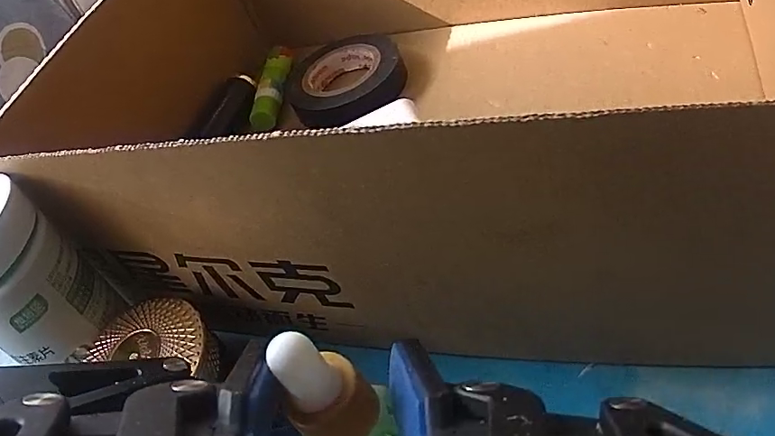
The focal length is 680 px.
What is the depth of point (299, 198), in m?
0.188
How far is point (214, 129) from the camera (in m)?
0.375
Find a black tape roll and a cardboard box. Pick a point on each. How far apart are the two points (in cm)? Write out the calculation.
Black tape roll: at (358, 62), depth ~ 38.3 cm
Cardboard box: at (654, 221), depth ~ 14.8 cm
Difference across the image ~ 10.2 cm
Depth difference = 38.3 - 14.8 = 23.5 cm
Straight-line distance = sqrt(difference across the image**2 + depth difference**2) = sqrt(10.2**2 + 23.5**2) = 25.6 cm
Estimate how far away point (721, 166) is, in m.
0.128
